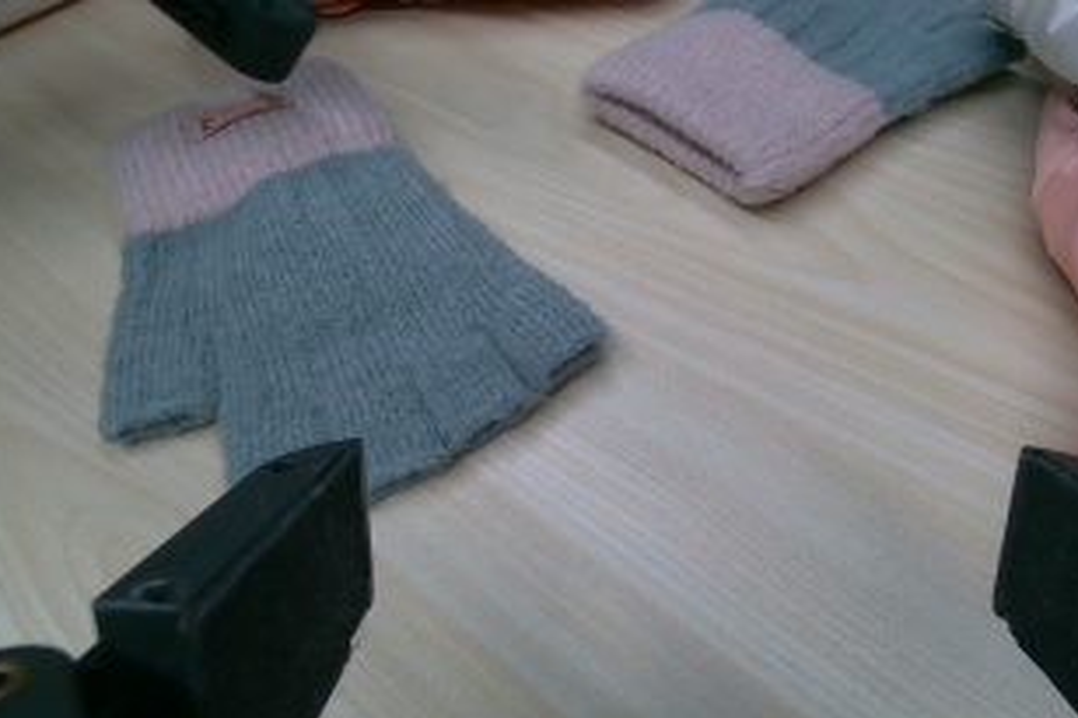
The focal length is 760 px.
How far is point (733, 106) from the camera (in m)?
0.22
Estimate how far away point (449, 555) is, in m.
0.16
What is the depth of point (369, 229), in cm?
20.8
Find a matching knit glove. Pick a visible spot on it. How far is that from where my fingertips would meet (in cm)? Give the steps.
Where the fingertips would meet: at (667, 478), depth: about 11.2 cm
Matching knit glove: at (334, 316), depth: about 19.2 cm
Ahead = object depth - fingertip depth = 19.2 - 11.2 = 8.0 cm
Right of the fingertips: about -7.8 cm
Down from the fingertips: about -3.5 cm
Total distance = sqrt(ahead^2 + right^2 + down^2) = sqrt(8.0^2 + (-7.8)^2 + (-3.5)^2) = 11.7 cm
